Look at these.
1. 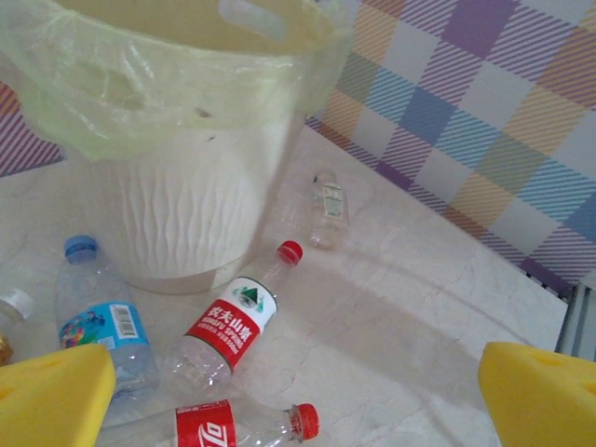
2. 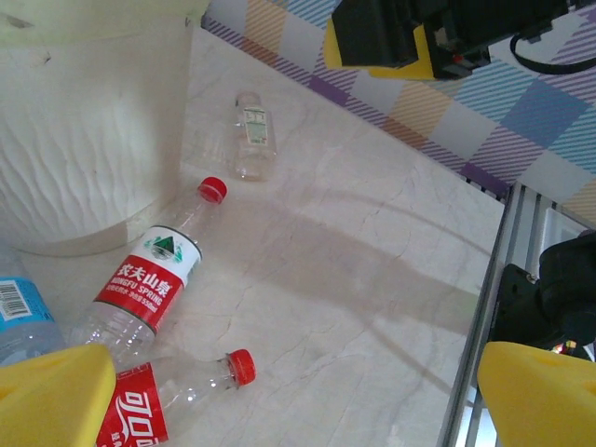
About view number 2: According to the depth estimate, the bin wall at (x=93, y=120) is 26.2 cm from the camera.
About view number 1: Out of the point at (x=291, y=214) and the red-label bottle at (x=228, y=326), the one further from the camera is the point at (x=291, y=214).
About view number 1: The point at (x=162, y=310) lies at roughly 42.2 cm from the camera.
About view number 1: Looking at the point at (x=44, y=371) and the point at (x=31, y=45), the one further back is the point at (x=31, y=45).
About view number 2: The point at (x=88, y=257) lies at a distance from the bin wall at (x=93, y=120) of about 18.2 cm.
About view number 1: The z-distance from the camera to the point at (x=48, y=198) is 49.2 cm.
